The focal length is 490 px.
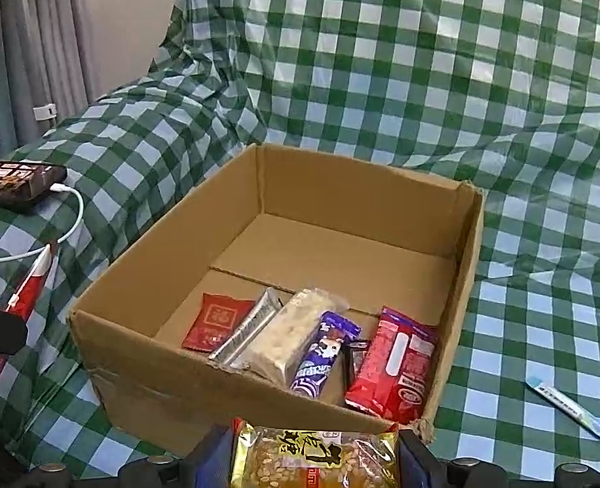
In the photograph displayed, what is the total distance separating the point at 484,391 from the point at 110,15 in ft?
3.569

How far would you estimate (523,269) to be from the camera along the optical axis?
586mm

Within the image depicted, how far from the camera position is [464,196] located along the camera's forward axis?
1.692 ft

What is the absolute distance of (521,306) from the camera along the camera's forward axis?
21.16 inches

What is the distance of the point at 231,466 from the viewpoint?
115mm

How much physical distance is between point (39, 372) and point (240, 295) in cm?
22.4

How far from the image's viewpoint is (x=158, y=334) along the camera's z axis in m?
0.462

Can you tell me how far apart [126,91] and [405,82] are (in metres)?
0.419

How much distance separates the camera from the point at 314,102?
75.8 cm

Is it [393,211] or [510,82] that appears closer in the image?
[393,211]

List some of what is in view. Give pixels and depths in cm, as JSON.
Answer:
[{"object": "yellow peanut bar packet", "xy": [313, 468], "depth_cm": 11.9}, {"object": "open cardboard box", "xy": [162, 389], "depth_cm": 33.5}, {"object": "thin blue stick packet", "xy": [572, 409], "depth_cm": 40.3}]

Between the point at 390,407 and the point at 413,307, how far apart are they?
0.506 feet

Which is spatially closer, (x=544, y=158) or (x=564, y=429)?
(x=564, y=429)

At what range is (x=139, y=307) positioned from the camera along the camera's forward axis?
16.91 inches

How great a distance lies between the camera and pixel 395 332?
0.435 metres

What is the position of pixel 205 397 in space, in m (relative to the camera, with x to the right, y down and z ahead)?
(-0.065, 0.103, 0.318)

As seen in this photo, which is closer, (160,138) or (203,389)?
(203,389)

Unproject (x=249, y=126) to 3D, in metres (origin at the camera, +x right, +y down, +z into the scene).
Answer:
(-0.080, -0.187, 0.765)
